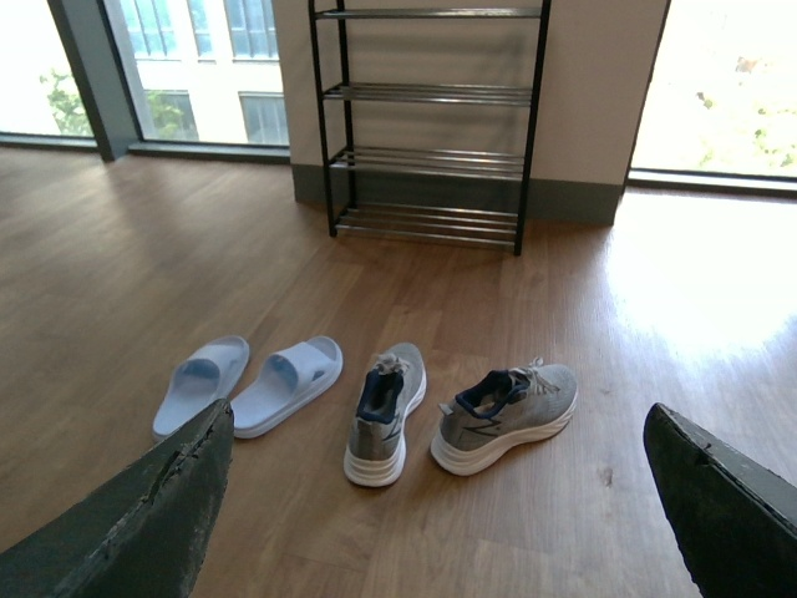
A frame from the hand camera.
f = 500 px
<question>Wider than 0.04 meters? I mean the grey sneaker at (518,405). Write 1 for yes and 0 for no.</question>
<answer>1</answer>
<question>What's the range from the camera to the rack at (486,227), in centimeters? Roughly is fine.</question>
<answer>140 centimeters</answer>
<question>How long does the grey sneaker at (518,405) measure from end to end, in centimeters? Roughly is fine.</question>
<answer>25 centimeters</answer>
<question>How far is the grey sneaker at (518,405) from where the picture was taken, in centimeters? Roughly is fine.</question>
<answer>71 centimeters</answer>
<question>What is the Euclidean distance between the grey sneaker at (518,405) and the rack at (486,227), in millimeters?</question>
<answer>785 millimeters</answer>
